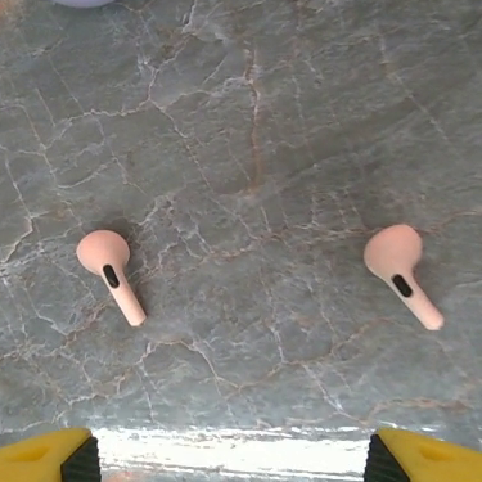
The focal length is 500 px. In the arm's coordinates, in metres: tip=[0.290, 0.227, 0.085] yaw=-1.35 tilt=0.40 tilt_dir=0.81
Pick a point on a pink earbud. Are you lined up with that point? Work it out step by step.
Pink earbud: pixel (395, 249)
Where the gripper would land: (280, 346)
Gap right in the picture ≈ 0.033 m
Gap up in the picture ≈ 0.033 m
Picture right, in the arm's axes = (cos(yaw), sin(yaw)) = (cos(-1.35), sin(-1.35)) = (0.219, -0.976)
Picture up, in the arm's axes = (-sin(yaw), cos(yaw)) = (0.976, 0.219)
Move = gap right × picture right + gap up × picture up = 0.033 × (0.219, -0.976) + 0.033 × (0.976, 0.219) = (0.039, -0.025) m
Target = tip + move = (0.290, 0.227) + (0.039, -0.025) = (0.329, 0.202) m
Length of the move = √(0.039² + (-0.025)²) = 0.046 m
Lined up (within 0.02 m)? 0.046 ≥ 0.02, so no
